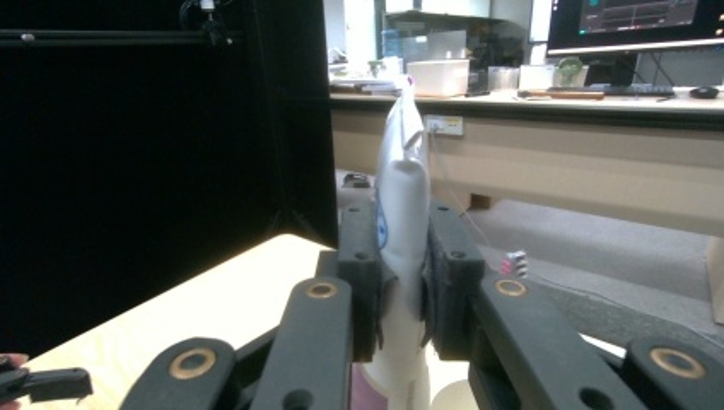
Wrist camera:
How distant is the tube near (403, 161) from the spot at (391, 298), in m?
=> ~0.032 m
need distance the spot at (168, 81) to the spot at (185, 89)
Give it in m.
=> ~0.060 m
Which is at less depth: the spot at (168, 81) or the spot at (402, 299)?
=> the spot at (402, 299)
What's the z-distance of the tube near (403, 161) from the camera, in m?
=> ~0.081 m
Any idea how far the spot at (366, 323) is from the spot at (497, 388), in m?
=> ~0.028 m
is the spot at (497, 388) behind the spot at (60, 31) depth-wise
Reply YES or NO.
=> NO
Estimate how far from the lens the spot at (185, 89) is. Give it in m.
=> ~1.284 m
